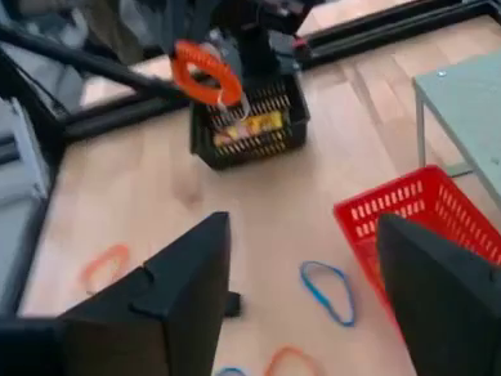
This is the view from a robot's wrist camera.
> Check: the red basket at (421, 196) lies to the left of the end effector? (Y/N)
N.
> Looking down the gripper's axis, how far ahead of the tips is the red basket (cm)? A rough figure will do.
About 28 centimeters.
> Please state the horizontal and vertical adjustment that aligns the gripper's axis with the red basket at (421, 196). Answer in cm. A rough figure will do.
Right by 14 centimeters, down by 12 centimeters.
